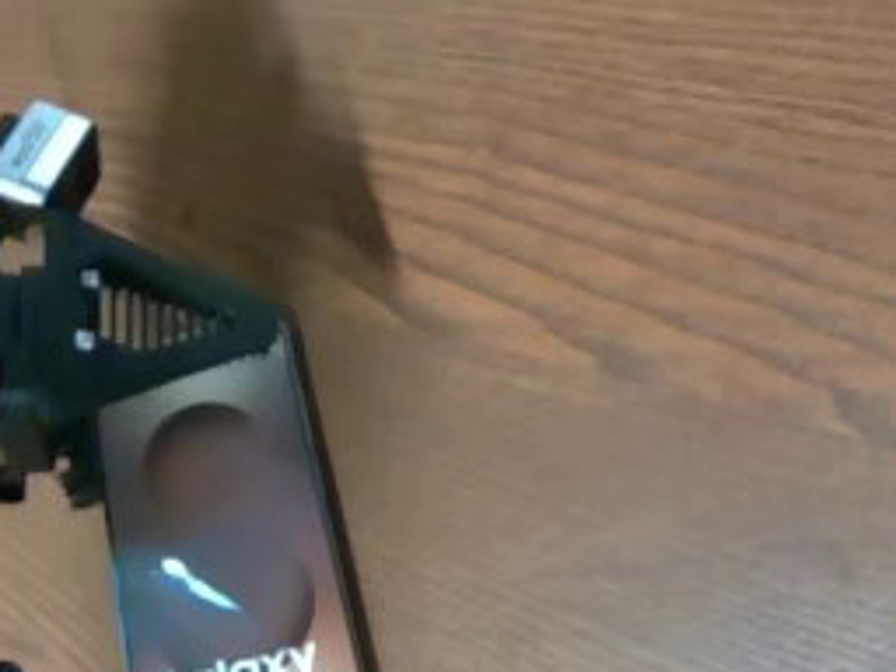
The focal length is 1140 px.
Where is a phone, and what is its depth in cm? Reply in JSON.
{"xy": [229, 551], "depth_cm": 39.8}
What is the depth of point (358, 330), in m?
0.428
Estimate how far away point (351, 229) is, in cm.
44.0
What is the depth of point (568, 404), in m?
0.370
